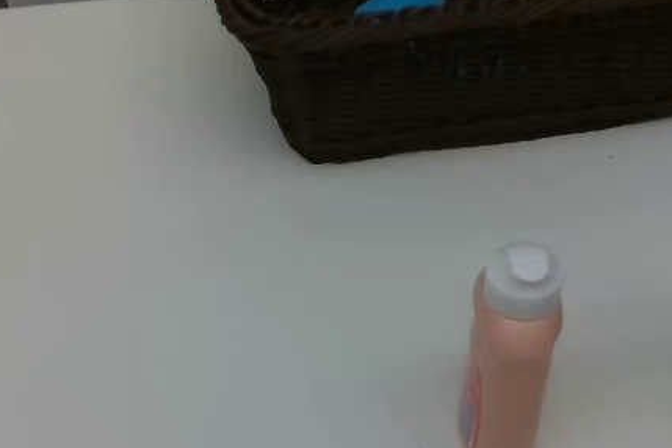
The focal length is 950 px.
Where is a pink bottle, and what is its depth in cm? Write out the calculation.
Pixel: (516, 362)
Edges: (469, 351), (551, 361)
Apparent size = sqrt((551 - 469)**2 + (361 - 351)**2) = 83 px
Actual size ~ 3.2 cm
Depth = focal length * actual size / apparent size = 950 * 3.2 / 83 = 36.6 cm
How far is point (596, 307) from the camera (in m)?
0.483
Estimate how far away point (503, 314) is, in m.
0.348
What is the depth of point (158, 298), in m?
0.500
